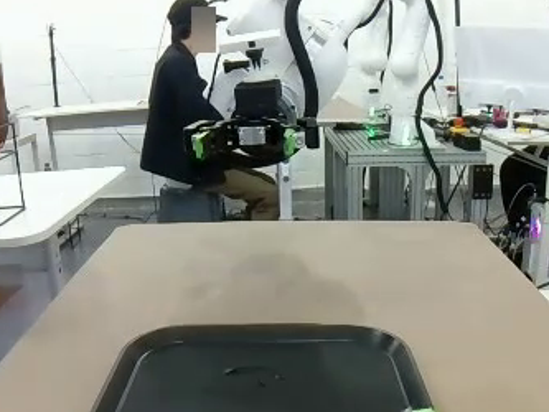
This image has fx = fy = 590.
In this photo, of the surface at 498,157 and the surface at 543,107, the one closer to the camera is the surface at 543,107.
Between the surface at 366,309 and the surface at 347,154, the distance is 1.98 meters.
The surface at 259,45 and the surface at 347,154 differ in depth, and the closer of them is the surface at 259,45.
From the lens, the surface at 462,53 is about 2.60 meters away.
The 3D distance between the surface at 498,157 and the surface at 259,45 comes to 2.43 meters.
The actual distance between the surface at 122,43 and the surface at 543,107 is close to 2.83 meters.
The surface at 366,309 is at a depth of 0.65 meters.
